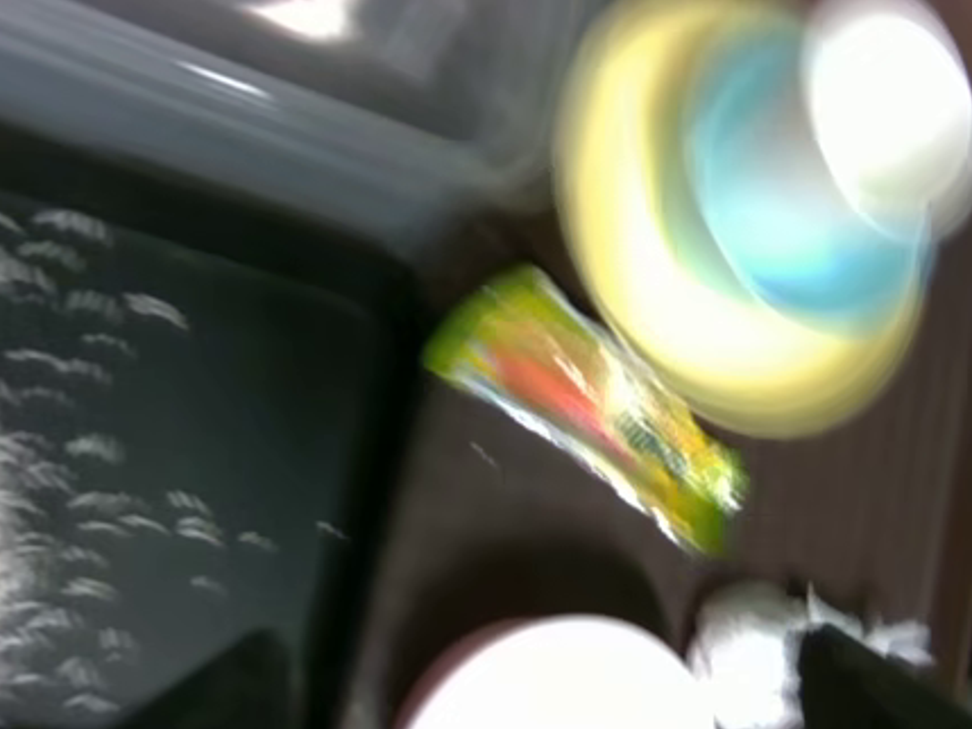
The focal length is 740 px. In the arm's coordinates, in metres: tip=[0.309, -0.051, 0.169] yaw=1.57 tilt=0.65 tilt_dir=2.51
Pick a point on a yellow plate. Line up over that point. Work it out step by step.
Yellow plate: at (771, 376)
Going straight down, the gripper lands at: (327, 526)
Error right in the image ≈ 0.189 m
Error up in the image ≈ 0.060 m
Image right, in the arm's axes = (cos(yaw), sin(yaw)) = (cos(1.57), sin(1.57)) = (0.001, 1.000)
Image up, in the arm's axes = (-sin(yaw), cos(yaw)) = (-1.000, 0.001)
Move = error right · image right + error up · image up = 0.189 · (0.001, 1.000) + 0.060 · (-1.000, 0.001) = (-0.060, 0.189) m
New position = tip + move = (0.309, -0.051) + (-0.060, 0.189) = (0.249, 0.138) m
Distance to move = √((-0.060)² + 0.189²) = 0.198 m
Lined up already (within 0.02 m)? 0.198 ≥ 0.02, so no
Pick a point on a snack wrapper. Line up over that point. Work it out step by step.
Snack wrapper: at (519, 349)
Going straight down, the gripper lands at: (327, 526)
Error right in the image ≈ 0.068 m
Error up in the image ≈ 0.065 m
Image right, in the arm's axes = (cos(yaw), sin(yaw)) = (cos(1.57), sin(1.57)) = (0.001, 1.000)
Image up, in the arm's axes = (-sin(yaw), cos(yaw)) = (-1.000, 0.001)
Move = error right · image right + error up · image up = 0.068 · (0.001, 1.000) + 0.065 · (-1.000, 0.001) = (-0.065, 0.068) m
New position = tip + move = (0.309, -0.051) + (-0.065, 0.068) = (0.244, 0.017) m
Distance to move = √((-0.065)² + 0.068²) = 0.094 m
Lined up already (within 0.02 m)? 0.094 ≥ 0.02, so no
